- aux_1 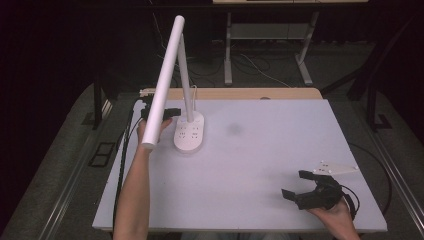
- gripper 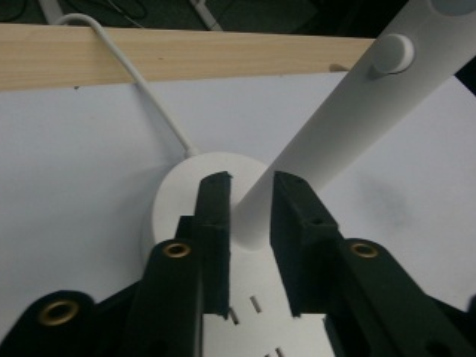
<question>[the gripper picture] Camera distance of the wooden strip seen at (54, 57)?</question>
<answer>approximately 24.5 centimeters</answer>
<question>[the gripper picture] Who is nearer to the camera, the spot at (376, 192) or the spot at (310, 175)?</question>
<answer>the spot at (310, 175)</answer>
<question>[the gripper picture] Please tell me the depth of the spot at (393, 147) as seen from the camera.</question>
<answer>approximately 34.1 centimeters</answer>
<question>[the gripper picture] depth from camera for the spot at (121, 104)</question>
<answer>approximately 22.1 centimeters</answer>
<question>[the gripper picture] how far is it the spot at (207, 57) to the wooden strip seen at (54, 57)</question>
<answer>approximately 14.5 centimeters</answer>
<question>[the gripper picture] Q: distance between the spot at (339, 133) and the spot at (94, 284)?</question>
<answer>approximately 13.1 centimeters</answer>
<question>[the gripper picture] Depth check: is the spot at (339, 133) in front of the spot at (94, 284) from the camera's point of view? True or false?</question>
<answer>true</answer>
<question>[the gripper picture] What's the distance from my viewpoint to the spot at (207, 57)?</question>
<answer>approximately 33.1 centimeters</answer>
